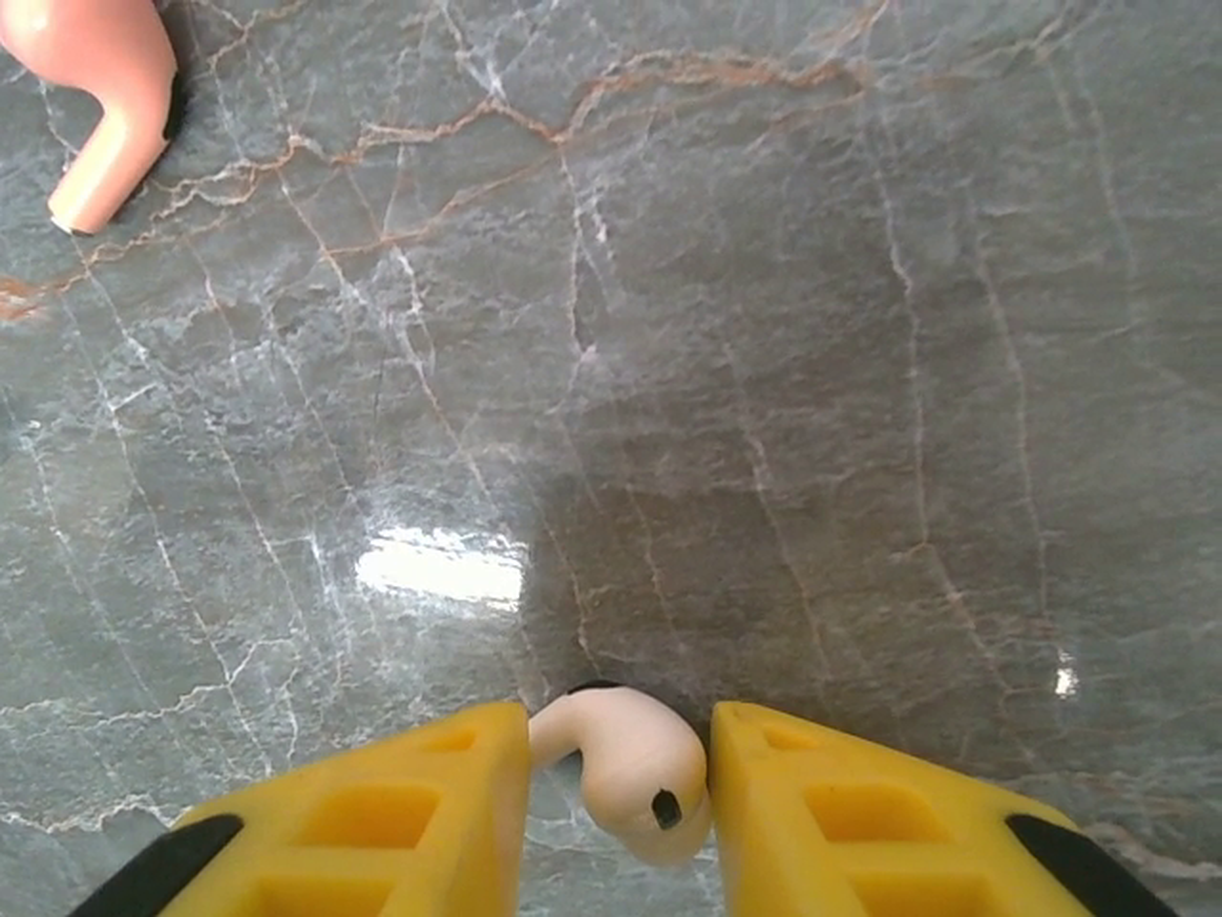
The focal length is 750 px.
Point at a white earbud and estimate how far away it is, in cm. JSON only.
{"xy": [642, 755], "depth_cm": 8.5}
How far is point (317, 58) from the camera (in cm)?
8.4
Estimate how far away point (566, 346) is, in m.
0.085
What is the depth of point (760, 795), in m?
0.068
